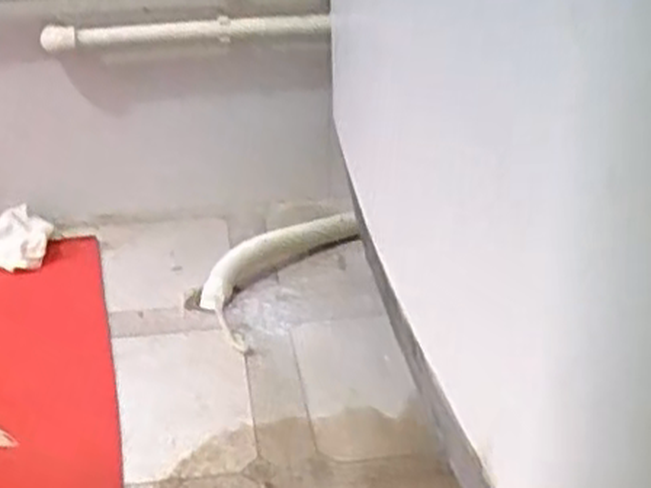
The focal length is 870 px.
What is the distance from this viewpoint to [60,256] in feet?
3.918

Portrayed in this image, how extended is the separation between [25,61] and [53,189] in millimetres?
190

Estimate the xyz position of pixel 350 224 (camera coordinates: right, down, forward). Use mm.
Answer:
(33, -26, 1148)

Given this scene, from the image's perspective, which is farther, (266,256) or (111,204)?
(111,204)

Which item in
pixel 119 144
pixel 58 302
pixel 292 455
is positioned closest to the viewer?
pixel 292 455

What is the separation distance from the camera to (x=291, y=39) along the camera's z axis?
121.3 centimetres

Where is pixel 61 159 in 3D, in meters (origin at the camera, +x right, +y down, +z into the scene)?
(-0.389, -0.125, 1.273)

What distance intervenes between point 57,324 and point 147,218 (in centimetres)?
28.9

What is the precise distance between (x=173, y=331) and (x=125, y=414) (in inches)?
6.18

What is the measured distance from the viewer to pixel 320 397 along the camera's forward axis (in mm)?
951

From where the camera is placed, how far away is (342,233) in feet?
3.820

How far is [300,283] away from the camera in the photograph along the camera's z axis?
1.114 meters

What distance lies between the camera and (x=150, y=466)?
827 mm

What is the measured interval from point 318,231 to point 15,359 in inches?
16.41

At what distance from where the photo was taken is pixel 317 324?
3.369 feet

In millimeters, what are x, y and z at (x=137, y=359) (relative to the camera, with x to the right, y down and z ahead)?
(-210, 129, 967)

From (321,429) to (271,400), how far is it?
0.084 metres

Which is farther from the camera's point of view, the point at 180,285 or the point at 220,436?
the point at 180,285

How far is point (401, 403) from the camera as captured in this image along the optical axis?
867 mm

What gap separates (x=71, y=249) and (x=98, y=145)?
160 millimetres

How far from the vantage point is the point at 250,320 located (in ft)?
3.454

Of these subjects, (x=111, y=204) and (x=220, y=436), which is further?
(x=111, y=204)

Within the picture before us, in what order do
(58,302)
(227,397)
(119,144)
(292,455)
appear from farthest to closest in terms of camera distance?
1. (119,144)
2. (58,302)
3. (227,397)
4. (292,455)
